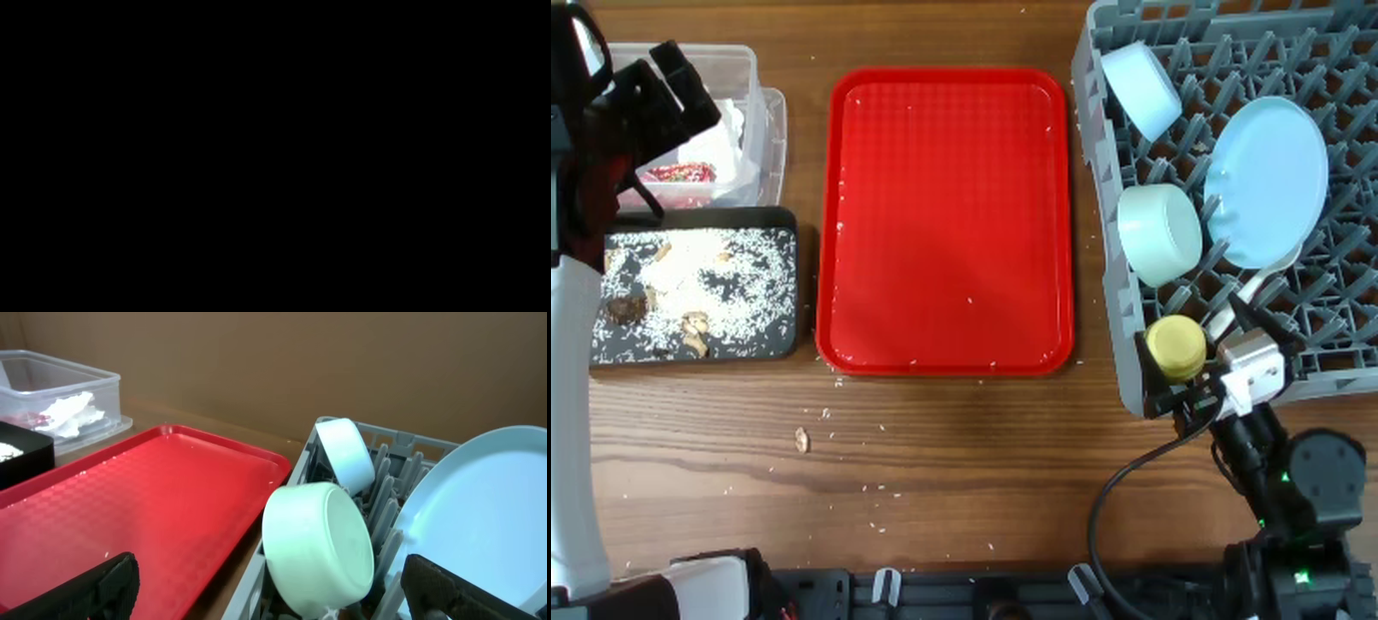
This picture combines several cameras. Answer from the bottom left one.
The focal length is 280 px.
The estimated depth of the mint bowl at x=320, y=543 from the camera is 7.8 inches.
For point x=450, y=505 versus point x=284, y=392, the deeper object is point x=284, y=392.
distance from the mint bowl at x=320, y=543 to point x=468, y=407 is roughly 18.1 inches
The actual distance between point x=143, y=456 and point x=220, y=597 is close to 12.4 inches.
